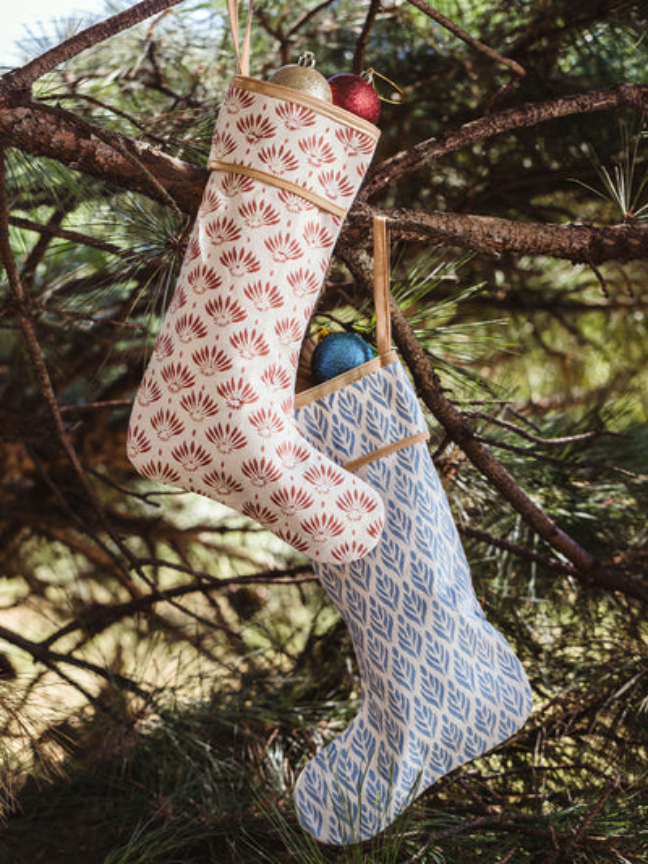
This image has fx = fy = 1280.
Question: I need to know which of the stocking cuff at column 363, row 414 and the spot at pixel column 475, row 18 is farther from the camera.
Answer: the spot at pixel column 475, row 18

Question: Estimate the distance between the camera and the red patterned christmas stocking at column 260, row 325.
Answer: 1.23 m

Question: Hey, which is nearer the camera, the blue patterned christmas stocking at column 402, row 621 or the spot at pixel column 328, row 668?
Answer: the blue patterned christmas stocking at column 402, row 621

